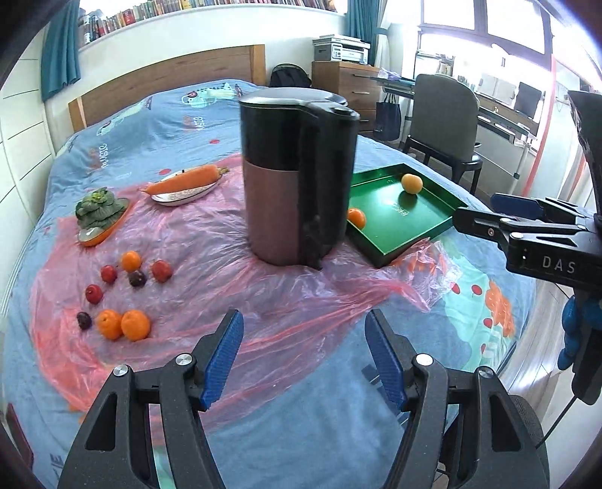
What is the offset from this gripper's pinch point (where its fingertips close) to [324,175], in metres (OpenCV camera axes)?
(0.020, -0.106, 0.071)

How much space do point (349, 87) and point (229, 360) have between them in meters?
2.005

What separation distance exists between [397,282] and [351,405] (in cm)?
17.1

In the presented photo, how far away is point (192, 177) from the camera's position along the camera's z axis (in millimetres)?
478

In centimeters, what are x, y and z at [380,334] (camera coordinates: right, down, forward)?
(3.4, 3.5, 9.2)

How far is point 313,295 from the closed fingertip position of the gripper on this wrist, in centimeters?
16.7

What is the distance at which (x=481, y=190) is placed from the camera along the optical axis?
144.6 centimetres

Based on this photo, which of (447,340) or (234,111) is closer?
(447,340)

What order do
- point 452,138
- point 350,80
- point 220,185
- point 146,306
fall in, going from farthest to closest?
point 350,80
point 452,138
point 220,185
point 146,306

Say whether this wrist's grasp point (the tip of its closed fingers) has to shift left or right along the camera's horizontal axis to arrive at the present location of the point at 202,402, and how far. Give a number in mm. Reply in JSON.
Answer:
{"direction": "left", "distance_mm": 33}

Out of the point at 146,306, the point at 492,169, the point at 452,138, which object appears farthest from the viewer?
the point at 492,169

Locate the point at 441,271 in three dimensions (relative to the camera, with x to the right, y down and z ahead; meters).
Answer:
(0.222, 0.028, 0.322)

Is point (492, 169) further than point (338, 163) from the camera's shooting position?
Yes

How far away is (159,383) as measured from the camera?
2.39 inches

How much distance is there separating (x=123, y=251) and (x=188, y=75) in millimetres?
1573

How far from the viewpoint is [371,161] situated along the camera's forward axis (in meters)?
0.612

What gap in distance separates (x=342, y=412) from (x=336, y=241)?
19.0 centimetres

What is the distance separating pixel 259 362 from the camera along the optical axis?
0.781ft

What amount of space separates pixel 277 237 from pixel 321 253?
72 mm

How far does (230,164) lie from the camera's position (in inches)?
22.65

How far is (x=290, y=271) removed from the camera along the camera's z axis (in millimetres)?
325

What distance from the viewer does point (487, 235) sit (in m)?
0.114

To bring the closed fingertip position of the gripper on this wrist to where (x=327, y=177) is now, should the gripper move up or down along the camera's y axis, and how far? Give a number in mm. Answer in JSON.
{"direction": "up", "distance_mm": 104}

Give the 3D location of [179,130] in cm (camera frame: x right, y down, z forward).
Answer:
(-59.8, -59.9, 89.0)

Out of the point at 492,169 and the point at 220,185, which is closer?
the point at 220,185

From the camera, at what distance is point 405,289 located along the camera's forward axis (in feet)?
0.951

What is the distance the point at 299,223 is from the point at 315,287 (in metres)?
0.088
